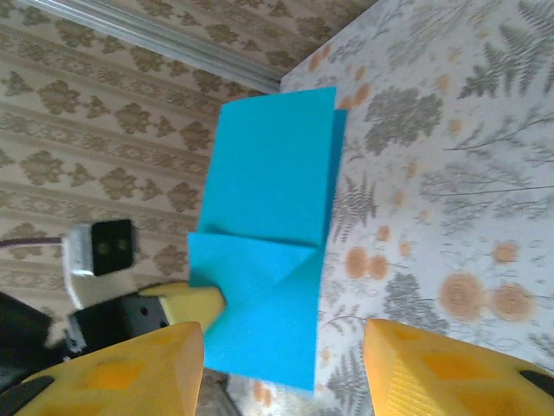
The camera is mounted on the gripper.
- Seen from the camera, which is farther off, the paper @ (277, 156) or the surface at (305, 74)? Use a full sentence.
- Of the paper @ (277, 156) and the surface at (305, 74), the more distant from the viewpoint is the surface at (305, 74).
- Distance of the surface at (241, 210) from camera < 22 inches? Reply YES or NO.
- YES
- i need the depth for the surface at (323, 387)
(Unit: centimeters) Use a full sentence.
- In this image, the depth of the surface at (323, 387) is roughly 43.6 centimeters.
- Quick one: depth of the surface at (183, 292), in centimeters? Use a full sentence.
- The distance from the camera to the surface at (183, 292) is 22.8 centimeters.
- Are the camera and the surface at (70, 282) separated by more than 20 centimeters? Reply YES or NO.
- YES
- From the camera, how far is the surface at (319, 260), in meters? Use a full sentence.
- The z-distance from the camera to the surface at (319, 260) is 0.206 meters.
